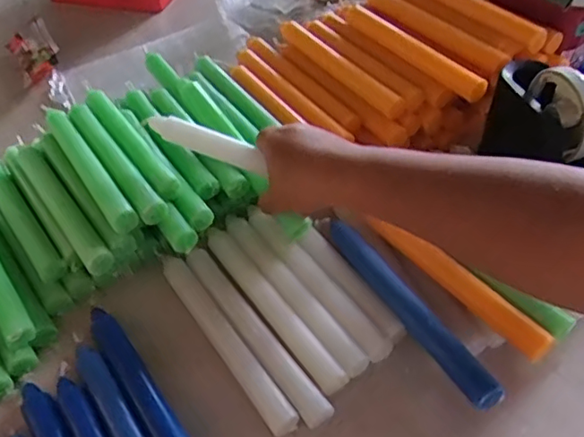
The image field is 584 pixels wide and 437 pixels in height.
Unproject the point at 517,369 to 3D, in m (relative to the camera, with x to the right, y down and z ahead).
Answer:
(0.171, 0.115, 0.424)

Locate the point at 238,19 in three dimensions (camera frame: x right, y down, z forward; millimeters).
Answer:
(-77, -286, 802)

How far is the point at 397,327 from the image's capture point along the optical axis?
0.44 m

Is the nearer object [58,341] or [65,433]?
[65,433]

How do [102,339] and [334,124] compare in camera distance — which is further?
[334,124]

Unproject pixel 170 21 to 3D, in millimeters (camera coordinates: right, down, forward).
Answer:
(-185, -300, 852)

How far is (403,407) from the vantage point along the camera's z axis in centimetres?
41.4

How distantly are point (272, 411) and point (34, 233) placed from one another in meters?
0.28

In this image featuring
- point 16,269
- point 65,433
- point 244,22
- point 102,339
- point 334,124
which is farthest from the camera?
point 244,22

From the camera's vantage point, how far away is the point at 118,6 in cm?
87.7

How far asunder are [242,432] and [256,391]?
30 millimetres

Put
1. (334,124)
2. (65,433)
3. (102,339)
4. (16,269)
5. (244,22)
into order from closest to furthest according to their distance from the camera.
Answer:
(65,433) < (102,339) < (16,269) < (334,124) < (244,22)

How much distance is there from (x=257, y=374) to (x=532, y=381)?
209 mm

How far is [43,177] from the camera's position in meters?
0.55

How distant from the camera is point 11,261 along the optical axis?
51.5 centimetres

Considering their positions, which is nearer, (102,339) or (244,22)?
(102,339)

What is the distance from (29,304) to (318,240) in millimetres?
254

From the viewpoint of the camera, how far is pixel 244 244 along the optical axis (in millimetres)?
520

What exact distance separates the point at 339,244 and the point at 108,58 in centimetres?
47.9

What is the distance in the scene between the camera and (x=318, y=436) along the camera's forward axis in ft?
1.32

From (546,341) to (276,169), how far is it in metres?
0.24

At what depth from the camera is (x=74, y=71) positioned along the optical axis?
0.77 meters

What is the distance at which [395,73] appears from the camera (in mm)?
546
